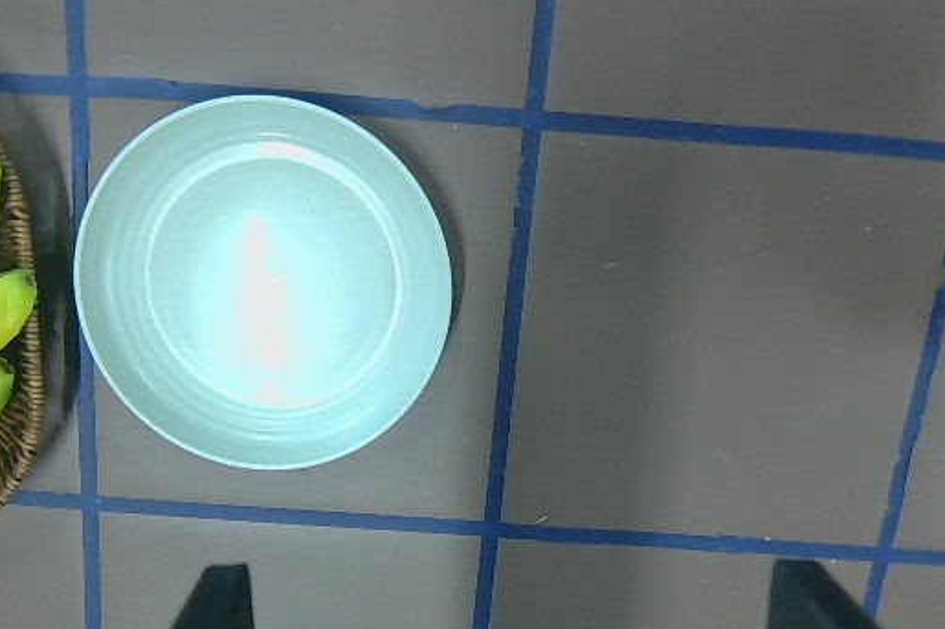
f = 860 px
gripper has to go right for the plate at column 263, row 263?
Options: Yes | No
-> No
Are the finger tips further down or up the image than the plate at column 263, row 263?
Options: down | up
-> down
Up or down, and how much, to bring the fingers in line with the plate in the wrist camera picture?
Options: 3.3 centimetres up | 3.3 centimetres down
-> 3.3 centimetres up
